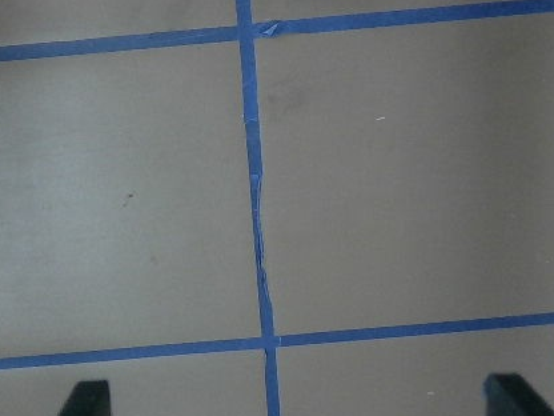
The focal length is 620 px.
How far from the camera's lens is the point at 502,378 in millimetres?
146

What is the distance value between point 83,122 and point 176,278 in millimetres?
136

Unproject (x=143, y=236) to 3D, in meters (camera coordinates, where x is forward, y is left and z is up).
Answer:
(0.460, 0.100, -0.021)

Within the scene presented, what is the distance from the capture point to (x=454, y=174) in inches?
18.02

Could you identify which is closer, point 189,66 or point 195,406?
point 189,66

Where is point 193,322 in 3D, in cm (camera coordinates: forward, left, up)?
(48.6, 6.5, -8.8)

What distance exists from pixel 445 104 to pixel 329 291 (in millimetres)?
164

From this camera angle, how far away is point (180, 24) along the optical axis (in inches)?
16.16

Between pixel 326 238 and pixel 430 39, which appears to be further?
pixel 326 238

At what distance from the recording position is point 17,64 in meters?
0.413

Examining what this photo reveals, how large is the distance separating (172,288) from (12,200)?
0.135 metres

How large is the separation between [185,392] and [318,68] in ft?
0.912

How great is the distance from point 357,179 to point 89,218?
199mm

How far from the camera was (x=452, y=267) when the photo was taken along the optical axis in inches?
19.00

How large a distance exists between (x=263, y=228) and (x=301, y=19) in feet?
0.505

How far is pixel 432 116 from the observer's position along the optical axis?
1.451 feet

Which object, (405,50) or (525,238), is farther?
(525,238)

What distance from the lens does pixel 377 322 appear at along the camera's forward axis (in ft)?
1.622

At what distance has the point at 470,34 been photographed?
424 mm

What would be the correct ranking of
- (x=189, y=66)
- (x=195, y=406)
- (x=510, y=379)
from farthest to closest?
1. (x=195, y=406)
2. (x=189, y=66)
3. (x=510, y=379)

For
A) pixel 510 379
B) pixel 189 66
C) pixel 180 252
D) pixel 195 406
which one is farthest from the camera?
pixel 195 406

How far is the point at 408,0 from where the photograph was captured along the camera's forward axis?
41.4cm

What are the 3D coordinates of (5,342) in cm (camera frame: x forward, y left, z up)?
(48.3, 21.3, -10.5)
